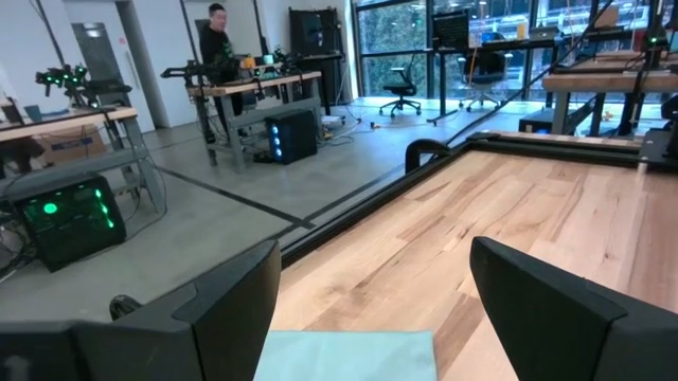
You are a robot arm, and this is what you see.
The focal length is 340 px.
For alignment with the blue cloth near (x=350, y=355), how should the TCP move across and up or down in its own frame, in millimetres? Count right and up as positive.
-4, -176
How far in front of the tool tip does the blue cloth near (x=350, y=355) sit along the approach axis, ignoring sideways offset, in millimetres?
133
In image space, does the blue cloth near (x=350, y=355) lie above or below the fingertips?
below
